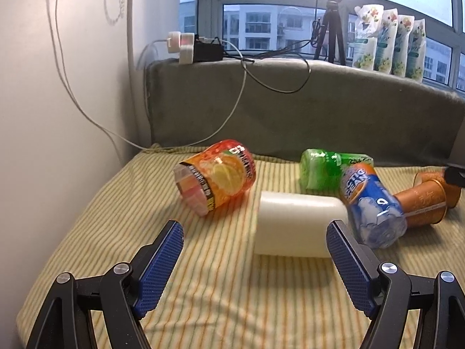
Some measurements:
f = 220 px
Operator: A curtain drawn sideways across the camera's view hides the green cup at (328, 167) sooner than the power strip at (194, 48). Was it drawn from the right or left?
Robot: right
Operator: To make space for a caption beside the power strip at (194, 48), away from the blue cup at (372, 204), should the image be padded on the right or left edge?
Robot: left
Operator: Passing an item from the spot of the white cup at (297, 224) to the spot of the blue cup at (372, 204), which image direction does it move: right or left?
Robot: right
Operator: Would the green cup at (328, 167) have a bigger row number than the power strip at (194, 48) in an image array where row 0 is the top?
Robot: yes
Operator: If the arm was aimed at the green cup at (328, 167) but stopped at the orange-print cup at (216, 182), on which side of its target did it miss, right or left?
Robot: left
